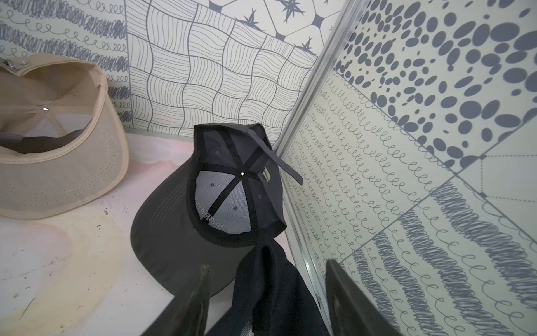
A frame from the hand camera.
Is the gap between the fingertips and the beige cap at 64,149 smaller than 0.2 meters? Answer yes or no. no
